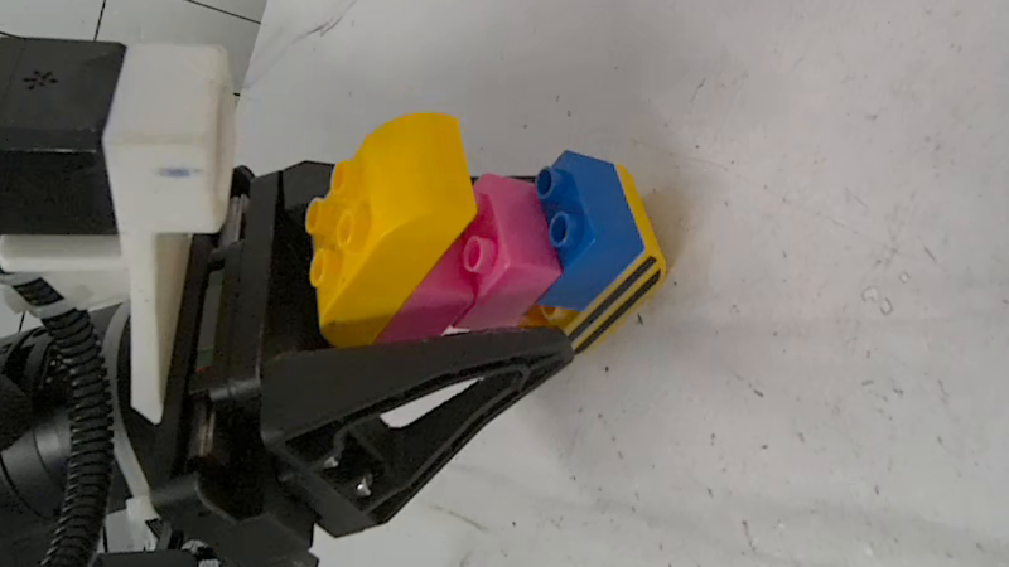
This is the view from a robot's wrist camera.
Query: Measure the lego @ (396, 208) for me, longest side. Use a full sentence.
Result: The length of the lego @ (396, 208) is about 5.7 cm.
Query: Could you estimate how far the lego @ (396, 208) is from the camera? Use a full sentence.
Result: From where the picture was taken, the lego @ (396, 208) is about 21.8 cm away.
